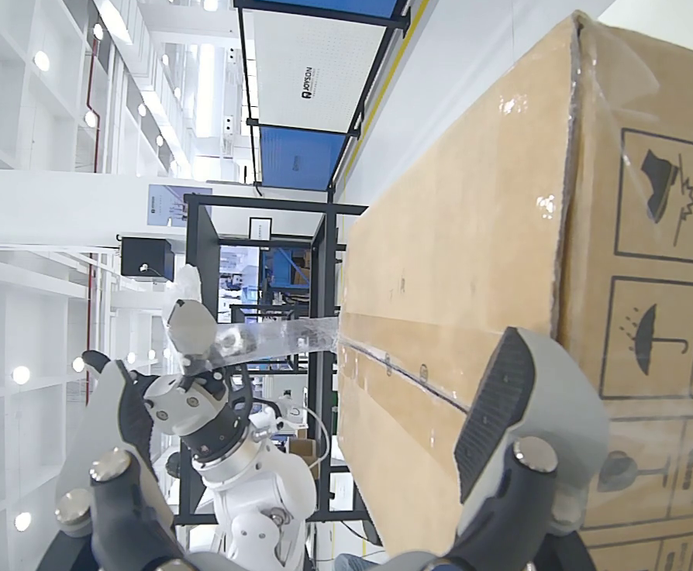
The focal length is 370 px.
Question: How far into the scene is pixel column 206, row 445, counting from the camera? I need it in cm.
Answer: 34.2 cm.

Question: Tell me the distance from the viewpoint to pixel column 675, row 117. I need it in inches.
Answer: 4.1 in.

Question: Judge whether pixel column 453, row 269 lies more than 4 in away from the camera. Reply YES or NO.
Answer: YES.

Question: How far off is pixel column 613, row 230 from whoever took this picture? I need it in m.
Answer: 0.101 m.

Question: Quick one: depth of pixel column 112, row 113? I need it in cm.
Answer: 449.5 cm.

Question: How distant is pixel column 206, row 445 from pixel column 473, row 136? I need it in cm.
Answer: 34.0 cm.

